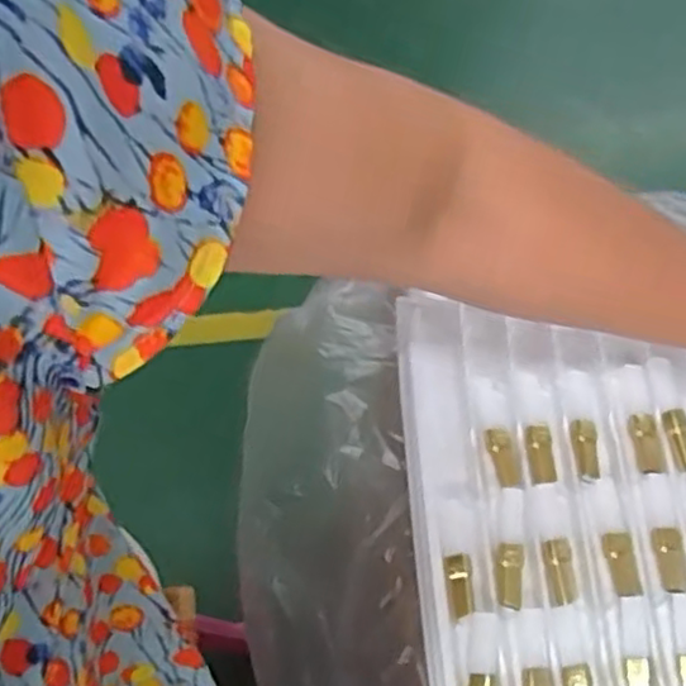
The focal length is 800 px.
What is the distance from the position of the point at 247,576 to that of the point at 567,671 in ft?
0.82

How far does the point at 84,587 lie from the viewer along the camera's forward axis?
1.118 ft

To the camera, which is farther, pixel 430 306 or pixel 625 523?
pixel 430 306

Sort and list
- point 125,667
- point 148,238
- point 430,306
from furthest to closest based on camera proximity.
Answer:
point 430,306 > point 125,667 > point 148,238

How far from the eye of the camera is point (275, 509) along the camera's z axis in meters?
0.58

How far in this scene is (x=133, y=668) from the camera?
37.4 centimetres

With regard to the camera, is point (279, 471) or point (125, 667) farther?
point (279, 471)

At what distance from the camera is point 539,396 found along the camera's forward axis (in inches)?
20.25

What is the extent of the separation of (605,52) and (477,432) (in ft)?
4.49

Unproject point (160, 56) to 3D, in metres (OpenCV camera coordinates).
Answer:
(-0.041, -0.064, 0.208)

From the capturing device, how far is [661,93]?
1633mm

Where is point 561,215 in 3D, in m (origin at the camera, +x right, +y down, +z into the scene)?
(0.100, -0.055, 0.369)

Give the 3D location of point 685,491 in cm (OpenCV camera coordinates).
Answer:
(21.5, 9.4, 47.2)

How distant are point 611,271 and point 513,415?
159 mm

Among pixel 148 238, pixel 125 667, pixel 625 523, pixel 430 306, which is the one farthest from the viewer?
pixel 430 306

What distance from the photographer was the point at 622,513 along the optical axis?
18.52 inches

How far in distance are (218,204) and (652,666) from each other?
1.207 feet

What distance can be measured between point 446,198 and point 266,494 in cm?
31.3

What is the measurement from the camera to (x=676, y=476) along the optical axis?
0.48 m

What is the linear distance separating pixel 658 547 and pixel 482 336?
0.18 metres

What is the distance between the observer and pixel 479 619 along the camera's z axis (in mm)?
452

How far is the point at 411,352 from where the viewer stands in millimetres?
548

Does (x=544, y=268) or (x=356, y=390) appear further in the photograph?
(x=356, y=390)
